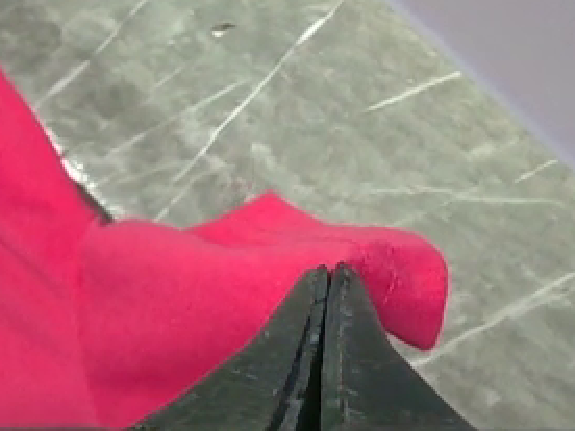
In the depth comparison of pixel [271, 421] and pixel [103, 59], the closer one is pixel [271, 421].
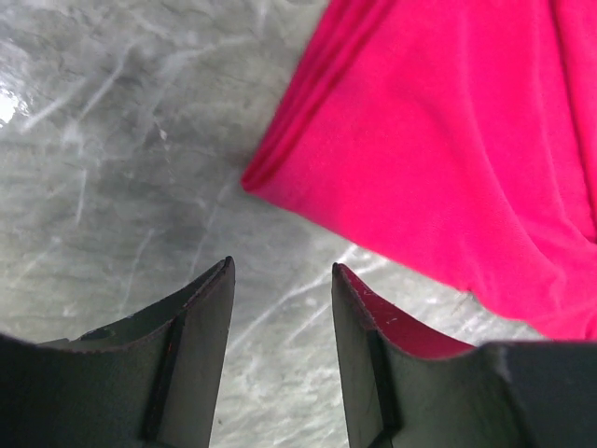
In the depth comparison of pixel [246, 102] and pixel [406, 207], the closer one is pixel [246, 102].
